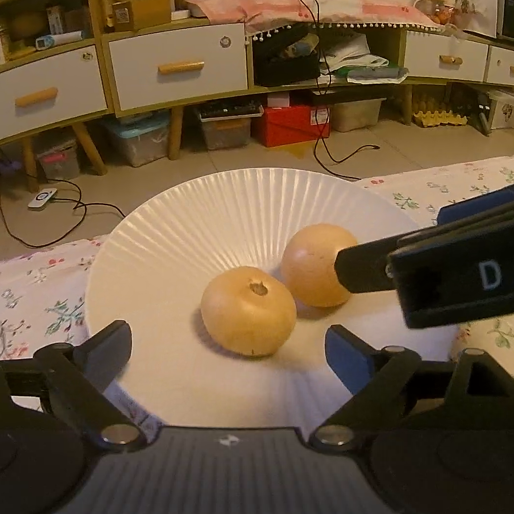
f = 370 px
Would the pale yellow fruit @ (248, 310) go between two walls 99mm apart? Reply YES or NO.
YES

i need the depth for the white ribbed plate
258mm

